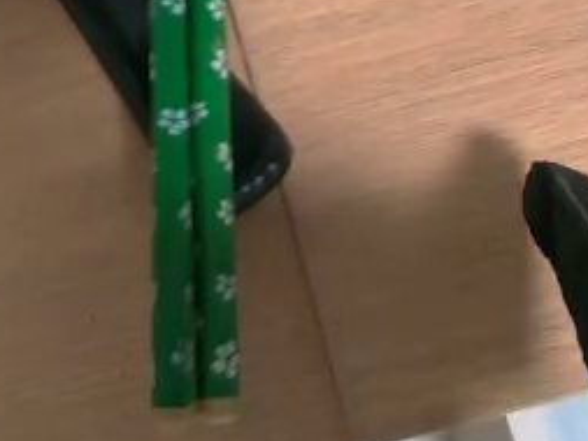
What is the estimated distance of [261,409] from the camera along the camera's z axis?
0.14m

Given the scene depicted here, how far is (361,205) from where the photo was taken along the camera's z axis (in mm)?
149

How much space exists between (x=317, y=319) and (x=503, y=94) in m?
0.06

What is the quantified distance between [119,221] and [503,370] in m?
0.08

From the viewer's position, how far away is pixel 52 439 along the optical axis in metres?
0.14

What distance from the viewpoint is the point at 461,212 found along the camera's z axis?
0.493ft

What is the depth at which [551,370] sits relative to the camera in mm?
144

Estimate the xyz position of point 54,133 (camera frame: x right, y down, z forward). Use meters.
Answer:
(-0.048, -0.017, 0.147)

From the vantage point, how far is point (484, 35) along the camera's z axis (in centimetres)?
15.9

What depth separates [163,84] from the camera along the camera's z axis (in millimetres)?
134

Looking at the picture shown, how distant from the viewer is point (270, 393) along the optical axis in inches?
5.53

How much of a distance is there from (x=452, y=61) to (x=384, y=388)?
0.07m

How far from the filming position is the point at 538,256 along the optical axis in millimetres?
149

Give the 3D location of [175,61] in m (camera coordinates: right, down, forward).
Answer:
(-0.022, -0.029, 0.135)

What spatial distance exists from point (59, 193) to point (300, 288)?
5.0 cm

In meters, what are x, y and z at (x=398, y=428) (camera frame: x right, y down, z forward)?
(0.018, 0.037, 0.140)

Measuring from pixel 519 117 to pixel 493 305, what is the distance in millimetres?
38
